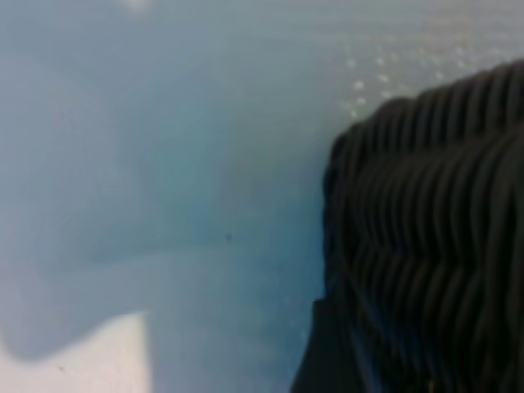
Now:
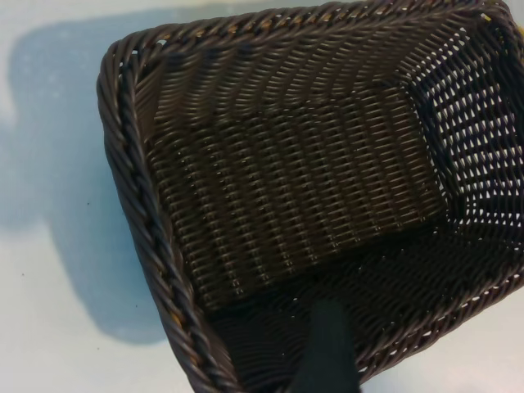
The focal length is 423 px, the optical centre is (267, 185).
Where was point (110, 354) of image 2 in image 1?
out of view
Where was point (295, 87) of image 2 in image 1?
out of view
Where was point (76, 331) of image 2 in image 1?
out of view
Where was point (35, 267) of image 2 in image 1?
out of view
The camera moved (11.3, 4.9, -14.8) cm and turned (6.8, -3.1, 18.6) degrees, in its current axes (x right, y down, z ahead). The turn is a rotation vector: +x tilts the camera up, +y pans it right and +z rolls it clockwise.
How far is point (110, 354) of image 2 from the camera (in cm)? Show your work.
In image 1: out of view, so can't triangulate
Depth ≈ 25.1 cm
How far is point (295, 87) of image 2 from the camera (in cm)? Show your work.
In image 1: out of view, so can't triangulate
Depth ≈ 27.0 cm
